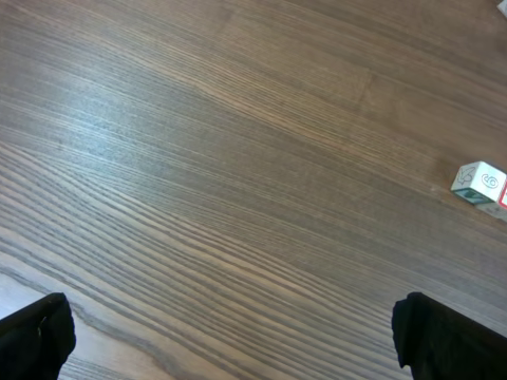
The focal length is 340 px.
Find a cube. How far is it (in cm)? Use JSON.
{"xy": [477, 185], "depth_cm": 32.6}
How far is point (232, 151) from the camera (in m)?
0.34
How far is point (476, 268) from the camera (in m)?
0.34
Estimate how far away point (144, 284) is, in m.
0.32
